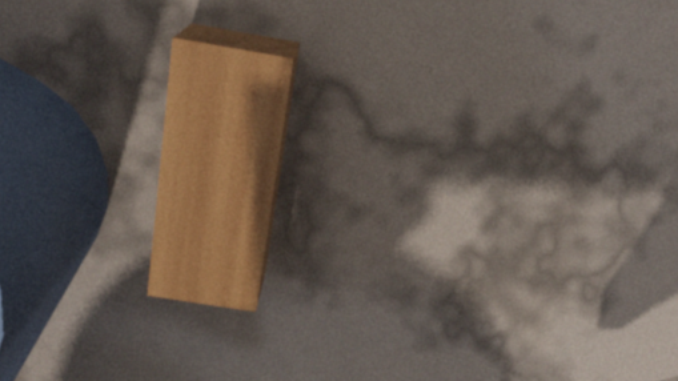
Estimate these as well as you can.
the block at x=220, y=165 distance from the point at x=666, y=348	10 cm
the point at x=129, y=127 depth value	15 cm
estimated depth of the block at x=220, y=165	14 cm
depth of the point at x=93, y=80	15 cm
